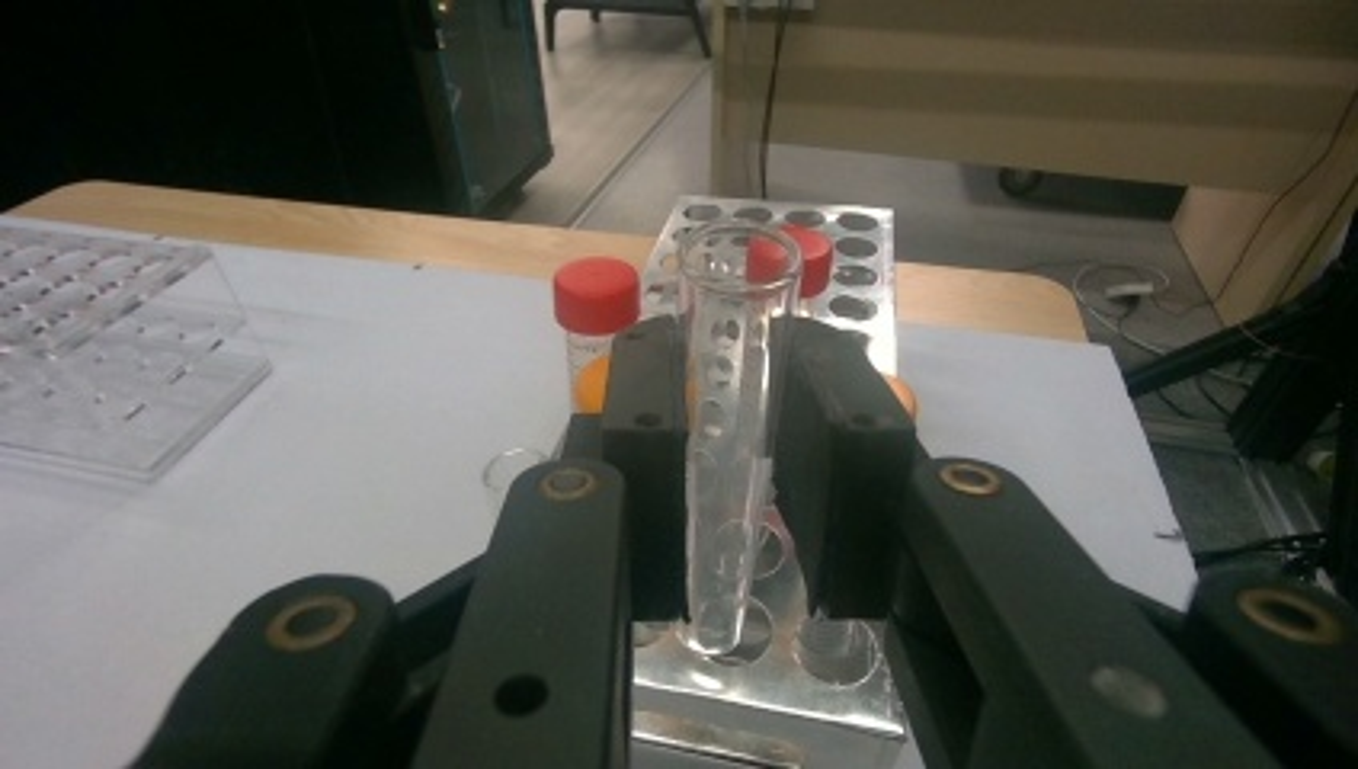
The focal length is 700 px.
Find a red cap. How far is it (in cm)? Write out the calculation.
Position in the image: (597, 283)
Endpoints: (555, 296), (638, 296)
Size in the image = 638 − 555 = 83 px
Physical size ≈ 2.0 cm
Depth = focal length × physical size ÷ size in the image = 700 × 2.0 ÷ 83 = 16.9 cm
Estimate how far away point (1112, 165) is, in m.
1.333
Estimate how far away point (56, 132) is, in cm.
121.5
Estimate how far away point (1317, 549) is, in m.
1.056
